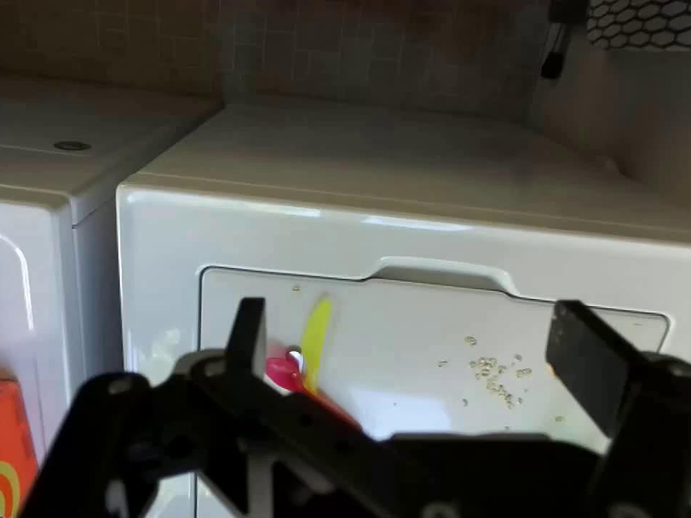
1. Distance of the spot at pixel (304, 24) from the lens in m? A rough figure will do. Just the number.
1.31
2. What's the depth of the spot at pixel (111, 297) in this frame in m? A rough figure will do. Just the number.
0.66
3. Identify whichever of the spot at pixel (575, 44) and the spot at pixel (164, 440) lies farther from the camera.
spot at pixel (575, 44)
4. With the spot at pixel (49, 317) as zero, what's the depth of the spot at pixel (443, 56) in m? A rough figure will do. Just the number.
0.80
